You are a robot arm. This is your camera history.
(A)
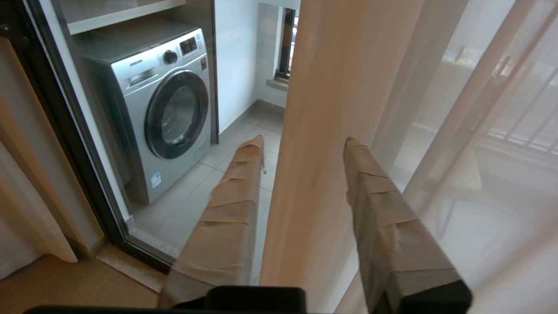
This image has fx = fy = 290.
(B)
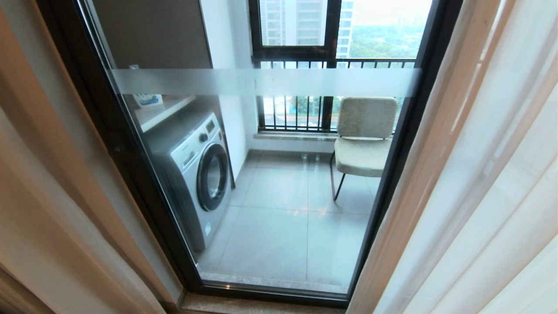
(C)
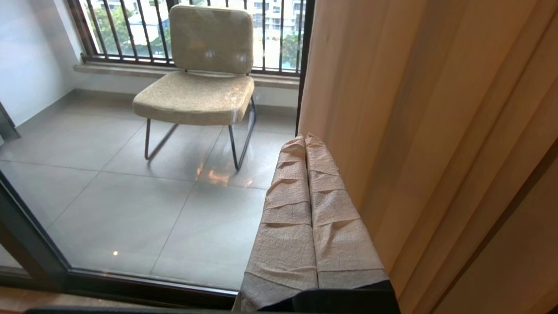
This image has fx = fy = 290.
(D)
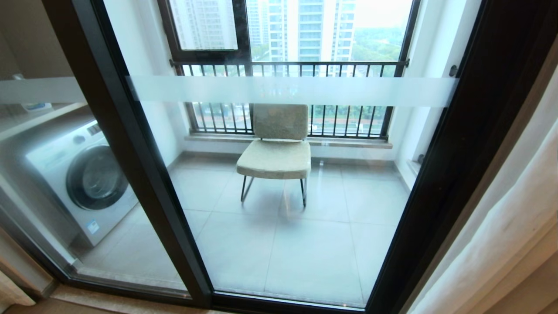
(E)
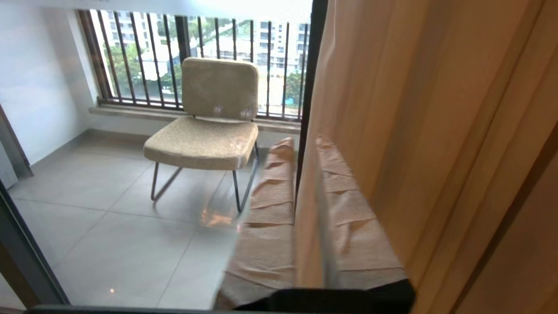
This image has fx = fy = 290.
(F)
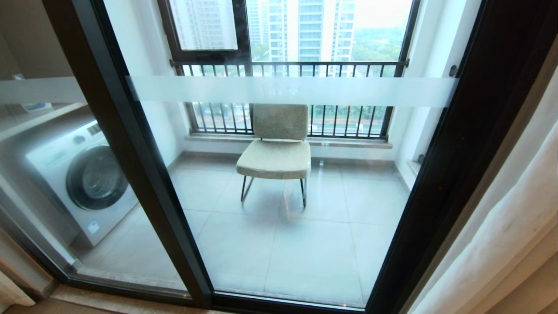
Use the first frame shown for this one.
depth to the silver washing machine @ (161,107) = 1.36 m
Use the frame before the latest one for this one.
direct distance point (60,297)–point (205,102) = 1.20 m
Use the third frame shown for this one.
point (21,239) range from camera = 0.95 m
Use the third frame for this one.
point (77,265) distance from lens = 1.19 m
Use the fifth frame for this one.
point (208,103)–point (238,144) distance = 0.36 m
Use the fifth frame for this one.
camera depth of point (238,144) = 1.67 m
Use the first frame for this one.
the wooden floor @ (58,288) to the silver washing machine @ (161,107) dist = 0.93 m
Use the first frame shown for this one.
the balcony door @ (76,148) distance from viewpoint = 1.01 m
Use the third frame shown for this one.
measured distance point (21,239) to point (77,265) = 0.30 m
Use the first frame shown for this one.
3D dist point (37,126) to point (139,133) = 0.40 m
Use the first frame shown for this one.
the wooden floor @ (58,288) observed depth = 1.26 m
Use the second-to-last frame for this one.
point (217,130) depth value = 1.80 m
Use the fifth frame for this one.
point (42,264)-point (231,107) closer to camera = Point (42,264)
